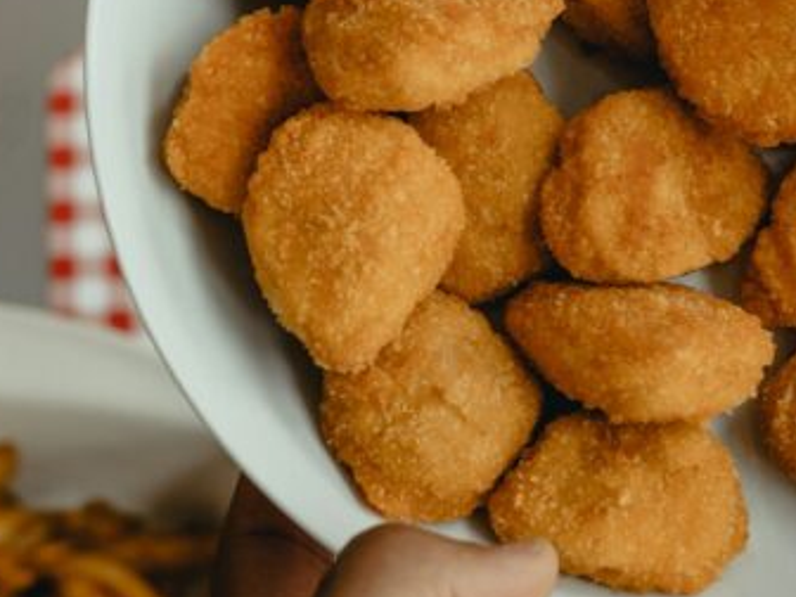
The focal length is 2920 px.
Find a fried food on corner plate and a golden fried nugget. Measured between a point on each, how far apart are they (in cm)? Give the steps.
Fried food on corner plate: pixel (349, 230), depth ≈ 56.8 cm
Golden fried nugget: pixel (640, 349), depth ≈ 56.9 cm
Difference across the image ≈ 6.1 cm
Depth difference = 56.9 - 56.8 = 0.1 cm
Distance = sqrt(difference across the image^2 + depth difference^2) = sqrt(6.1^2 + 0.1^2) = 6.1 cm
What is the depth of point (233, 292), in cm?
59.9
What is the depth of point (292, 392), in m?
0.598
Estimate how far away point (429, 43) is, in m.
0.558
